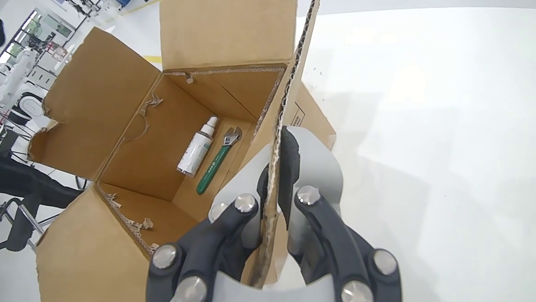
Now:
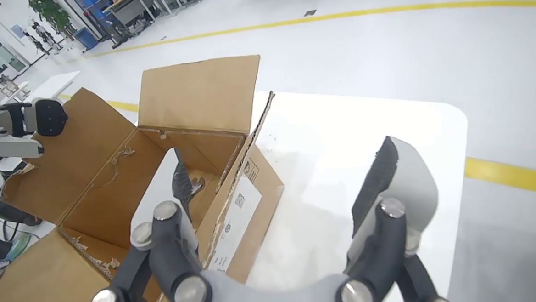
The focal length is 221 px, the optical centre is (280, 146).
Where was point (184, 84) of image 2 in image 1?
[205, 8]
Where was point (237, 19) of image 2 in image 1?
out of view
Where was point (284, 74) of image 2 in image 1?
[326, 6]
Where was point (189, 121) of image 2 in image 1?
[215, 55]
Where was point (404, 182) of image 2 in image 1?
moved
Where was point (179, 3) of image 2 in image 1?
out of view
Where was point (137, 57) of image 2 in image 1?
hidden
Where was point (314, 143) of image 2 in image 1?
[374, 79]
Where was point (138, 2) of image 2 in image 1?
out of view
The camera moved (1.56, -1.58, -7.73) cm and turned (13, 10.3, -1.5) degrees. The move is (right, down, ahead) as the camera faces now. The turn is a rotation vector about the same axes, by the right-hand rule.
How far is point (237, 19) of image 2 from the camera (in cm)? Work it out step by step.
Match in image 1: out of view, so can't triangulate
Depth by eye ≈ 289.1 cm
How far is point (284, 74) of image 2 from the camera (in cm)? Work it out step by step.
Match in image 1: (326, 6)
Lens distortion: small
With the camera's turn undone = (326, 6) rotated by (-13, -10.3, 1.5) degrees = (285, 71)
Parallax in y = 71 − 74 = -3 px, too small to triangulate
Depth by eye ≈ 176.7 cm
